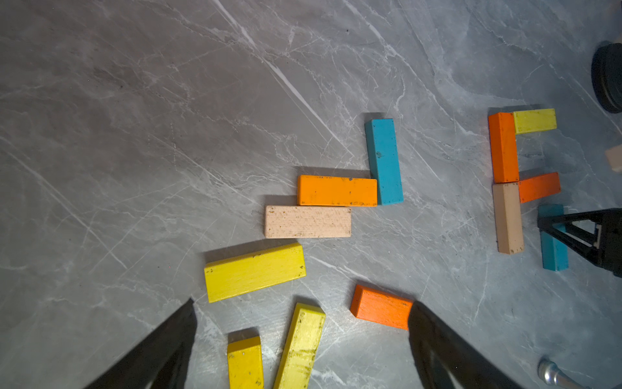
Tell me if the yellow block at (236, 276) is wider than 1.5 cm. Yep
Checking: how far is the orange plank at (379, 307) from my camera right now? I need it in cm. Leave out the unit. 23.1
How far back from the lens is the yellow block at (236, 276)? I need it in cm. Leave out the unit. 19.2
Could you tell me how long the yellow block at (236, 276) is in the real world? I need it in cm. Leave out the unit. 8.7
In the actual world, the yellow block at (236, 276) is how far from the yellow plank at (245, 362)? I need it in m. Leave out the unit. 0.071
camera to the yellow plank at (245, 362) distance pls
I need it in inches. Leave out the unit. 7.5
